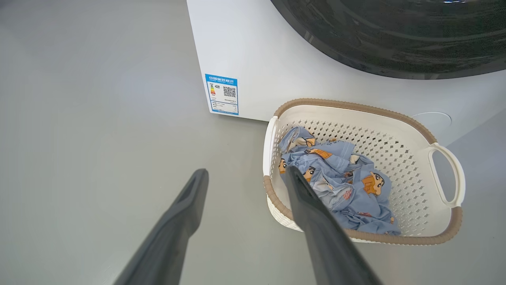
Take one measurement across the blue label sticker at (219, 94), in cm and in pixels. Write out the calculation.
Physical size ≈ 6.3 cm
Edges: (208, 95), (237, 94)
Size in pixels = √((237 - 208)² + (95 - 94)²) = 29 px
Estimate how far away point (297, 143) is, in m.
0.39
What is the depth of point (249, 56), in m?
0.32
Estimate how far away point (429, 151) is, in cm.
31.1
